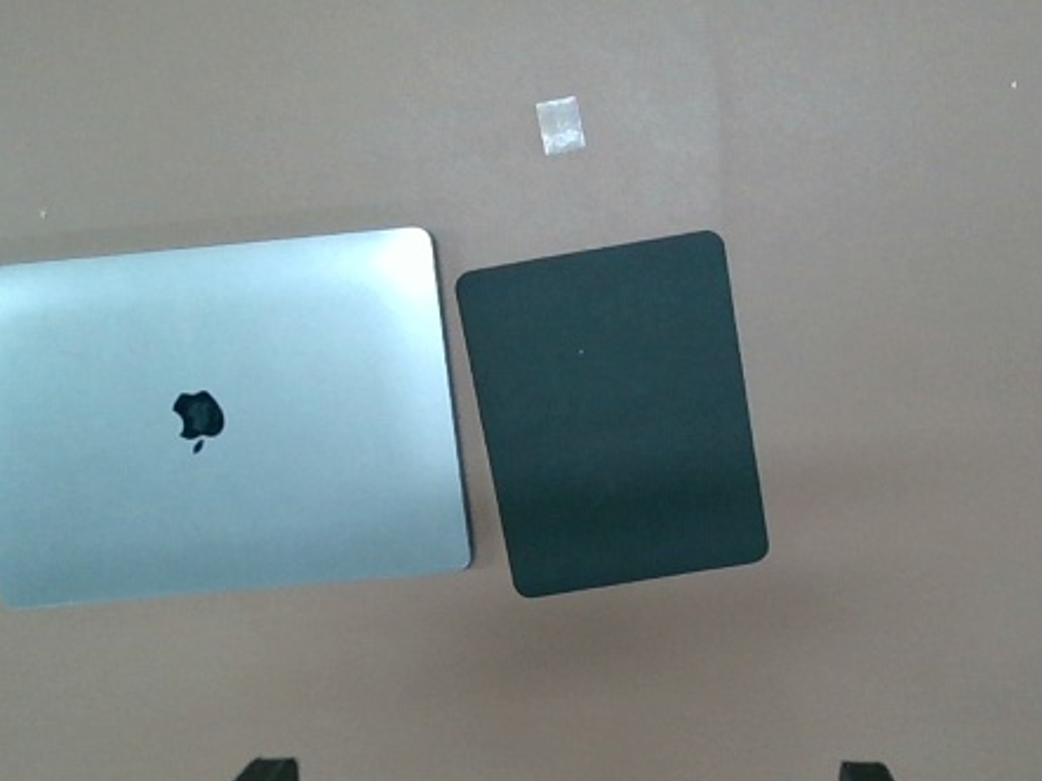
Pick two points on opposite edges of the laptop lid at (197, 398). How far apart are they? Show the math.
True size: about 20.9 cm
Endpoints: (184, 251), (215, 588)
Apparent size = sqrt((215 - 184)^2 + (588 - 251)^2) = 338 px
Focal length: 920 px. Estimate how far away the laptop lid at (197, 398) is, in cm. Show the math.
Distance from the camera = focal length * true size / apparent size = 920 * 20.9 / 338 = 56.9 cm
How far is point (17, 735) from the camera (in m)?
0.60
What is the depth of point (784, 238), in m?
0.54
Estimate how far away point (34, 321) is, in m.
0.54
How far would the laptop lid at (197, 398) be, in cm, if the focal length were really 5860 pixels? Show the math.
Distance from the camera = focal length * true size / apparent size = 5860 * 20.9 / 338 = 362.3 cm
